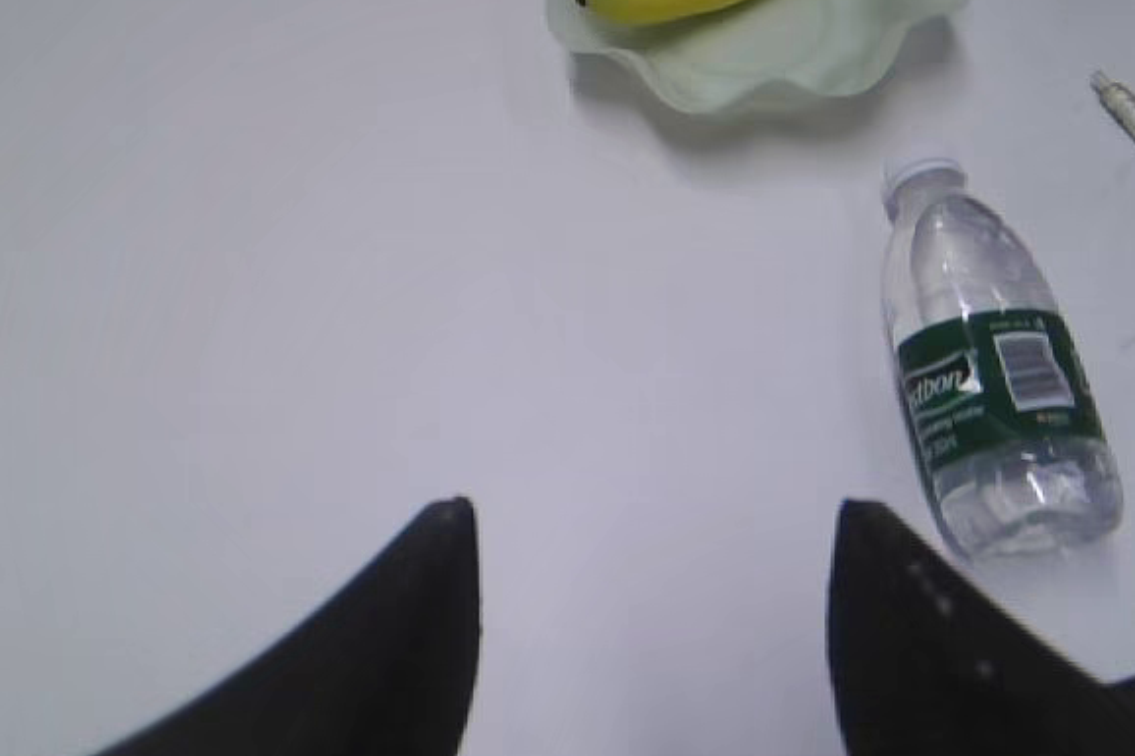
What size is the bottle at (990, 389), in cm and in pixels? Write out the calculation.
Real span ≈ 16.2 cm
Edges: (915, 162), (1044, 549)
Span in the image = √((1044 − 915)² + (549 − 162)²) = 408 px
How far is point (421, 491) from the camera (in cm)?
38.1
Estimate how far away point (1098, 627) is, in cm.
34.5
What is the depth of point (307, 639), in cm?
8.5
